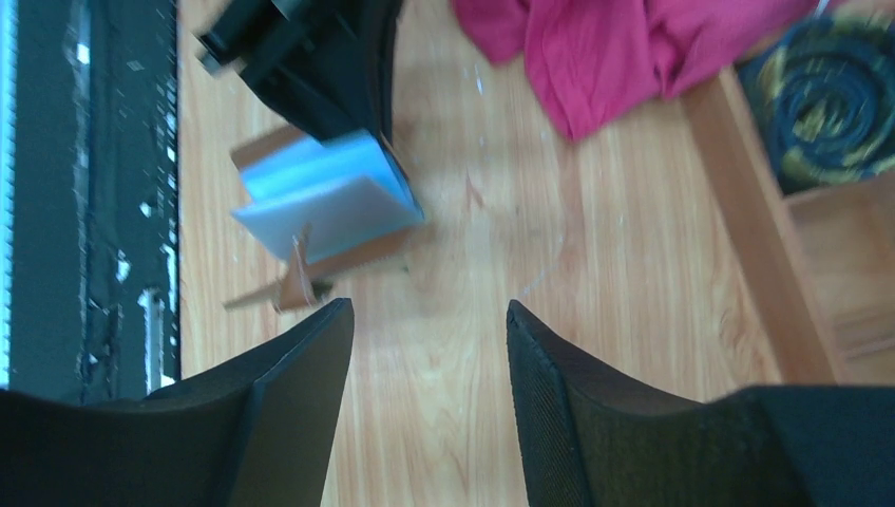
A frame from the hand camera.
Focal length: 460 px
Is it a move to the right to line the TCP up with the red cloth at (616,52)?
yes
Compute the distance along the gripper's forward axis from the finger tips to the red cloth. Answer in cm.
18.6 cm or so.
